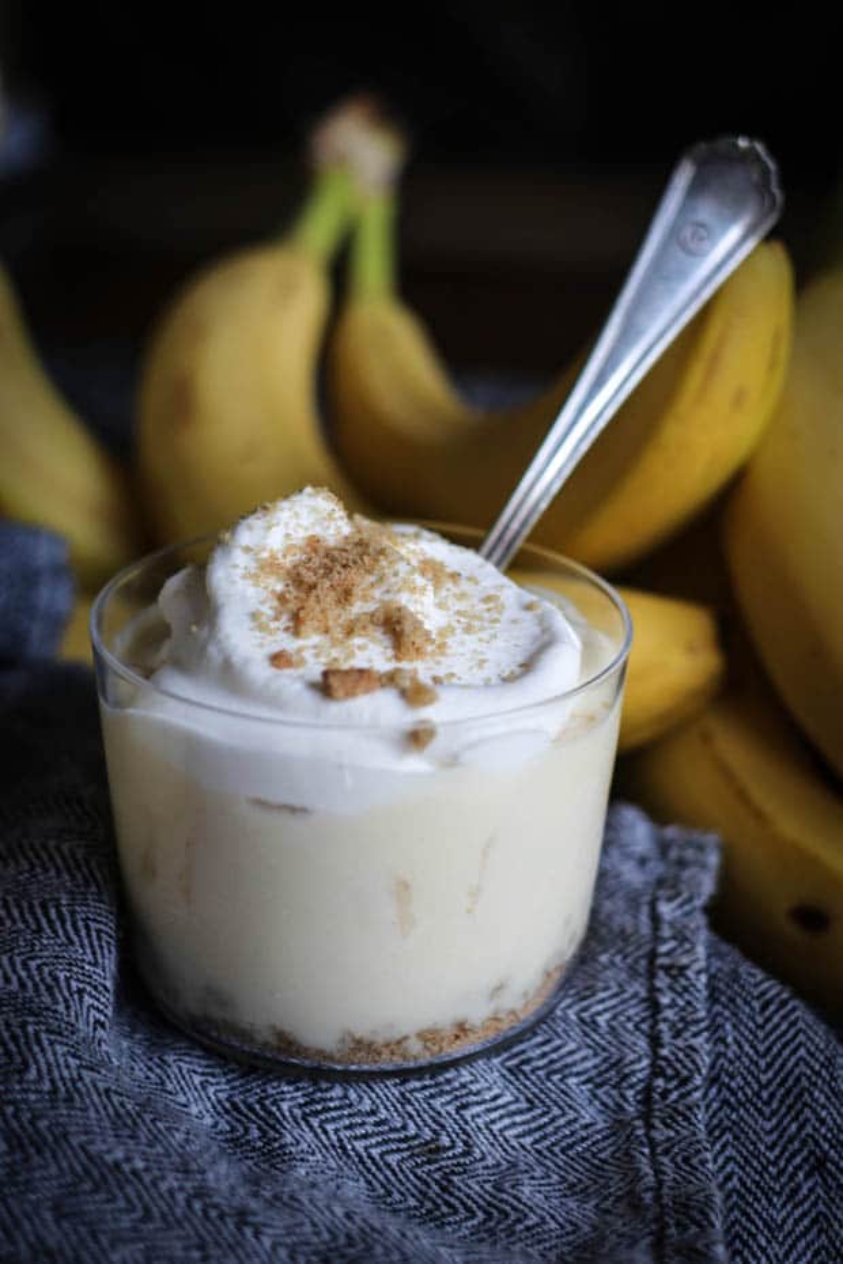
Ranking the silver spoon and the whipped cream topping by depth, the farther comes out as the silver spoon.
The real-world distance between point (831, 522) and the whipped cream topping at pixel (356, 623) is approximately 109 mm.
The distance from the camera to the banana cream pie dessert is 313 mm.
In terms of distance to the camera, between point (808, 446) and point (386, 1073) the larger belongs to point (808, 446).
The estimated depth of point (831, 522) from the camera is 389 mm.
